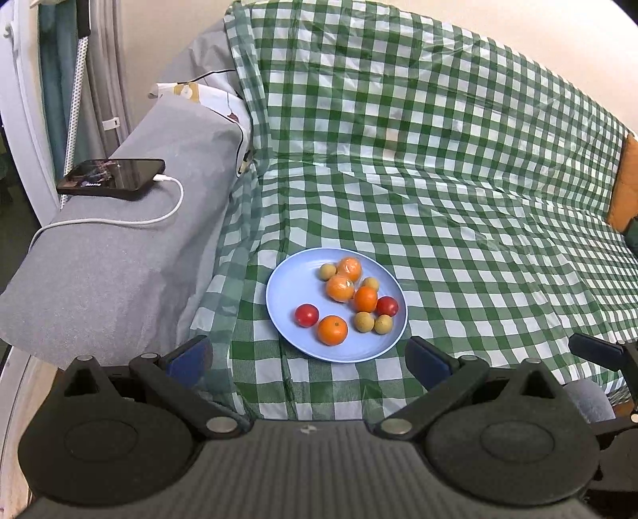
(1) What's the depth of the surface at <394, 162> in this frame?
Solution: ~734 mm
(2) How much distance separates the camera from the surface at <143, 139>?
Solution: ~388 mm
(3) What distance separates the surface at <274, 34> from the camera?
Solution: ~536 mm
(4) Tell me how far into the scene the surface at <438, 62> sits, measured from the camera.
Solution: ~569 mm
